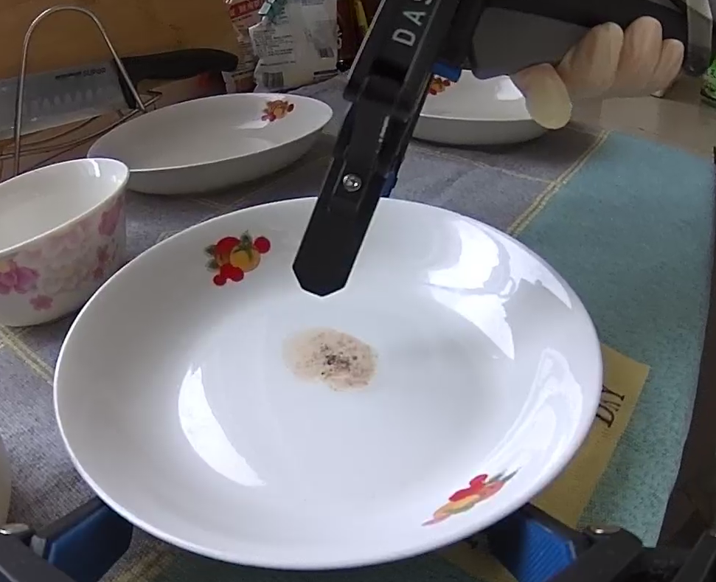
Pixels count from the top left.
The mat seen at 613,222 and the knife seen at 32,104 are 425 millimetres apart.
Looking through the camera, the mat seen at 613,222 is about 310 millimetres away.
Depth-wise, of the knife seen at 32,104 and the white plate seen at 318,443, the nearer is the white plate.
The surface at 288,440 sits 167 millimetres from the camera.
